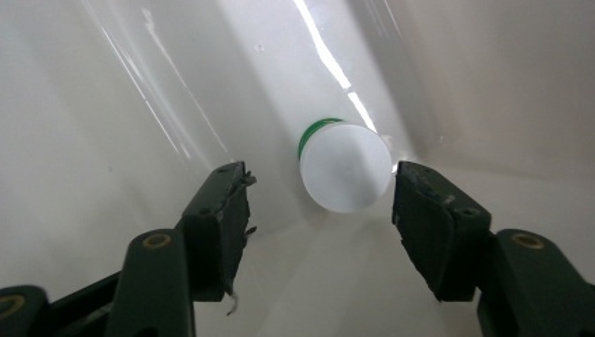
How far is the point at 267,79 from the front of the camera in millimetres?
179

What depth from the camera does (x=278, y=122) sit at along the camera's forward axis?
0.605ft

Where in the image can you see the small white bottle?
(344, 167)

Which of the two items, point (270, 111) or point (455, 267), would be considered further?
point (270, 111)

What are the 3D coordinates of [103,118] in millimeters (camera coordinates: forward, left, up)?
(181, 116, 30)

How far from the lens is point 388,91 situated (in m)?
0.182

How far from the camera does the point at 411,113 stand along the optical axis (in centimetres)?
18.5

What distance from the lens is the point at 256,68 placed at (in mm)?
178

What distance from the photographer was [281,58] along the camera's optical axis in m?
0.177

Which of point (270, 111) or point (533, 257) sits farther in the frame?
point (270, 111)

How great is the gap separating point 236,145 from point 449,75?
129mm

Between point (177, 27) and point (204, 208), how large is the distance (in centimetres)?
14.2

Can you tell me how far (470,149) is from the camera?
0.576 feet

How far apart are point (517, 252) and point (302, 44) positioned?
14.9 cm

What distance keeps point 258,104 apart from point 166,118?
5.6cm

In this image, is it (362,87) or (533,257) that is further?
(362,87)

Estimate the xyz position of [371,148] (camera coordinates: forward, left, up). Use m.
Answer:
(0.136, -0.033, 0.009)

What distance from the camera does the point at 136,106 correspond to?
180 millimetres
